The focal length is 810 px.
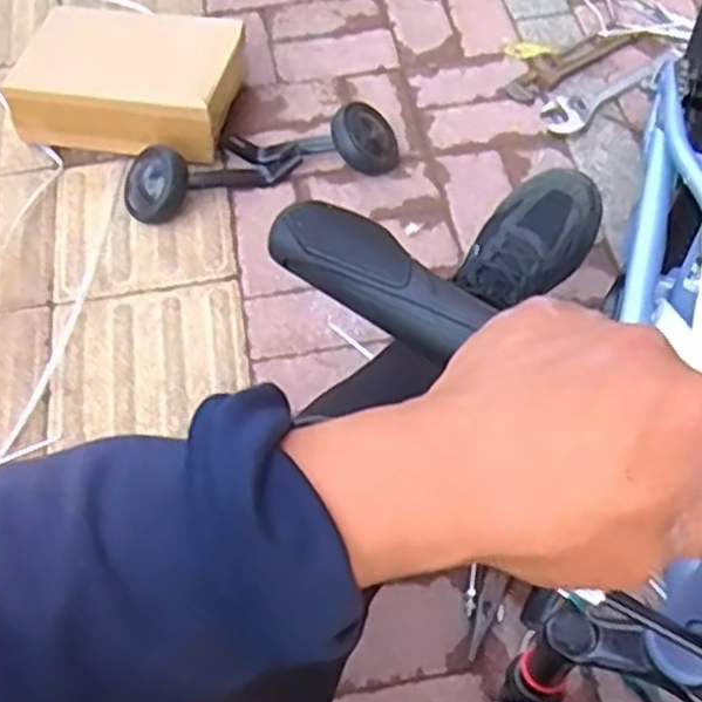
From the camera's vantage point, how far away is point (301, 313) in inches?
42.29

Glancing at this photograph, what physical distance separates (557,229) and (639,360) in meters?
0.627

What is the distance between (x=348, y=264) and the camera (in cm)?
34.3

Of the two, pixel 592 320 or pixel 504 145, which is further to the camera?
pixel 504 145

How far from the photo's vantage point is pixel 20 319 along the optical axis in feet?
3.518

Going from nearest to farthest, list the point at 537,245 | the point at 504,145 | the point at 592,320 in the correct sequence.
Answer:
the point at 592,320 < the point at 537,245 < the point at 504,145

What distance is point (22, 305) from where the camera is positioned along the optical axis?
1.082m

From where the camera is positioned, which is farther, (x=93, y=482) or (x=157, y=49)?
(x=157, y=49)

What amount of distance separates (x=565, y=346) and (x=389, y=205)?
0.893 metres

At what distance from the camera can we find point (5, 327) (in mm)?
1061

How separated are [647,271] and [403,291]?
0.537m

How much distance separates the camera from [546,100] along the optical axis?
1.269m

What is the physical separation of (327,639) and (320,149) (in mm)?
1042

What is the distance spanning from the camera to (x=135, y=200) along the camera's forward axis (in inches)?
44.05

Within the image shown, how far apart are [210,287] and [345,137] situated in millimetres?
288

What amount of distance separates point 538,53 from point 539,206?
58.0 centimetres

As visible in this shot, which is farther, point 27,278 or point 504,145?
point 504,145

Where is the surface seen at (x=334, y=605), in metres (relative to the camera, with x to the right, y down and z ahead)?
(-0.005, 0.078, 0.248)

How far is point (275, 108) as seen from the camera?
4.285 ft

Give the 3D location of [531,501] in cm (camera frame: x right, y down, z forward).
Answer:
(5.4, 4.5, 24.3)

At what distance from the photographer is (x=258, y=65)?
134.6cm

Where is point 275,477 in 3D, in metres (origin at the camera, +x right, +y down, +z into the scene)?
(-0.022, 0.038, 0.242)

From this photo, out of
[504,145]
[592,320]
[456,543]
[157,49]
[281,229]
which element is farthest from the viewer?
[157,49]
